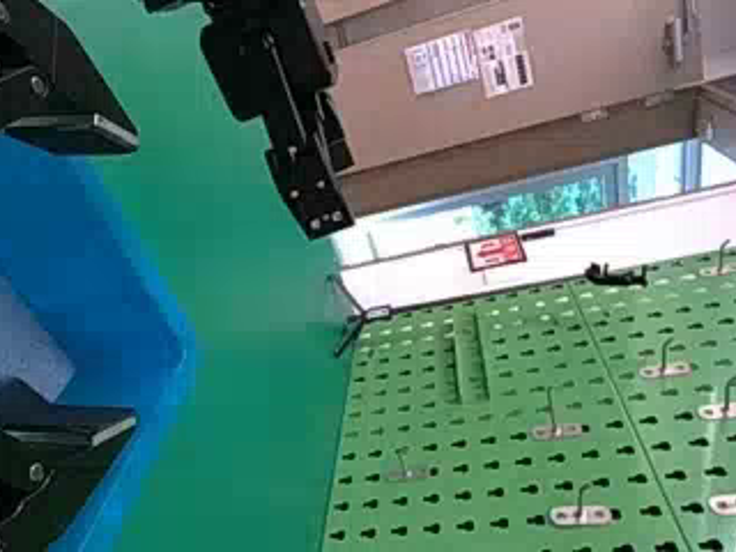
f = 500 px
**Give me the range from the camera to the point at (566, 270).
A. 2.7m
B. 1.4m**
B. 1.4m

**Give me the depth of the point at (663, 350).
A. 9.1m
B. 1.9m
C. 0.9m
D. 4.2m**
C. 0.9m

**Judging from the image, how far is the point at (422, 60) from the point at (461, 42)? No need to be exact.**
0.2m.

**Which has the larger distance to the camera, the point at (686, 284) or the point at (422, 60)?
A. the point at (686, 284)
B. the point at (422, 60)**
B. the point at (422, 60)

**I'd like the distance from the camera to the point at (380, 132).
A. 1.8m
B. 2.6m**
B. 2.6m

**Estimate how far from the lens the point at (461, 42) is.
A. 4.8m
B. 1.2m
C. 2.4m**
C. 2.4m

